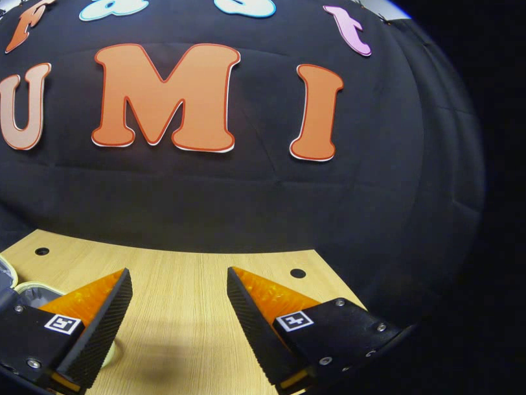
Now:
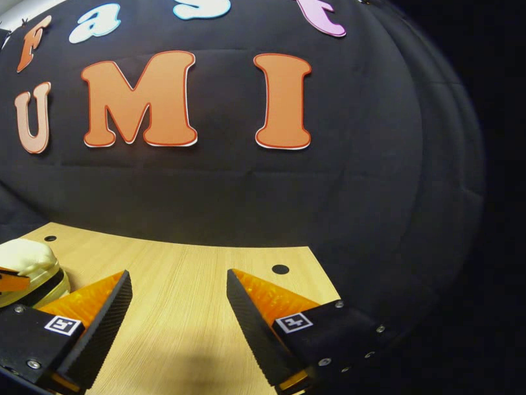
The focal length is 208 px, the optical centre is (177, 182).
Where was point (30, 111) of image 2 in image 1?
[19, 98]
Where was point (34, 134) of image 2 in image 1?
[22, 126]
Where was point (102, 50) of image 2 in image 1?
[123, 31]
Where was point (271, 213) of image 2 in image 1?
[290, 221]
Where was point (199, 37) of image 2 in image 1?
[242, 35]
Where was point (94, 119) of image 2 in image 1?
[107, 112]
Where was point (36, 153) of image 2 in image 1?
[23, 149]
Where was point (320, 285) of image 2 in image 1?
[334, 286]
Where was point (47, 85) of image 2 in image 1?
[46, 66]
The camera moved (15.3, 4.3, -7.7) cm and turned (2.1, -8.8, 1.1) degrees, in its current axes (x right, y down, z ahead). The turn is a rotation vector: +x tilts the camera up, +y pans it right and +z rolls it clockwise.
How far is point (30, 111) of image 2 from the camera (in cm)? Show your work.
In image 1: (19, 98)
Lens distortion: too large to triangulate
Estimated depth: about 61.6 cm
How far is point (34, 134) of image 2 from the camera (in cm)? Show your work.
In image 1: (22, 126)
Lens distortion: too large to triangulate
Estimated depth: about 64.7 cm
